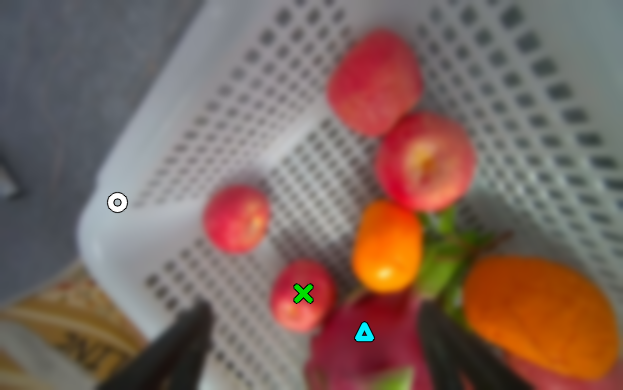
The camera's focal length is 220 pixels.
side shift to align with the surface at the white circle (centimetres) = left by 11.5
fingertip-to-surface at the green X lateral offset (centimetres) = left by 0.7
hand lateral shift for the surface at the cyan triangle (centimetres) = right by 3.7
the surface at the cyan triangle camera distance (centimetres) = 15.6
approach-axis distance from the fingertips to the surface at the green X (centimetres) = 6.1
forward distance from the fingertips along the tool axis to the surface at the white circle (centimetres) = 5.1
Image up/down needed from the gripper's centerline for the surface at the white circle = up
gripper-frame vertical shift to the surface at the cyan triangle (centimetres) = down by 6.9
